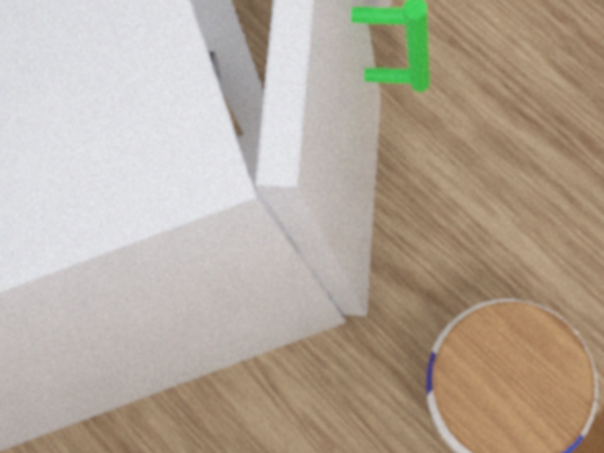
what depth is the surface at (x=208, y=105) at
0.355 m

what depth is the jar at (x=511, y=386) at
0.521 m

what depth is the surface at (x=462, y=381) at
0.525 m

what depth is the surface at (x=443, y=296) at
0.656 m

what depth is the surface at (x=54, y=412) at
0.609 m

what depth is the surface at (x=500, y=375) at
0.523 m

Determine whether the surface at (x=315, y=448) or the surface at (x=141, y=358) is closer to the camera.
the surface at (x=141, y=358)

